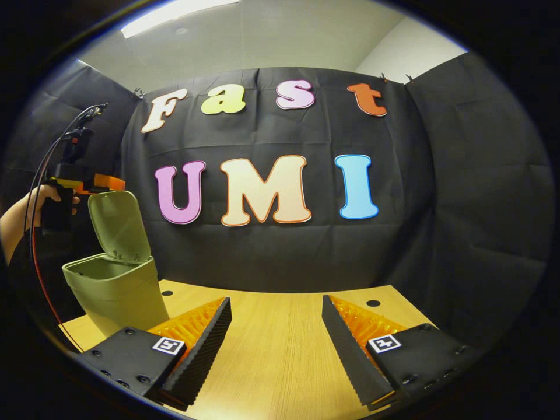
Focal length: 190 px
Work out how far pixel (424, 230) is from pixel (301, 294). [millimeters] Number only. 696
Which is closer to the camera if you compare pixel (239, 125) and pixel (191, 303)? pixel (191, 303)
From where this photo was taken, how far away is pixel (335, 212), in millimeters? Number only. 729
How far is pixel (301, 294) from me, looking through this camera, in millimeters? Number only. 705
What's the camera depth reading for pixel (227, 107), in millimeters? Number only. 762
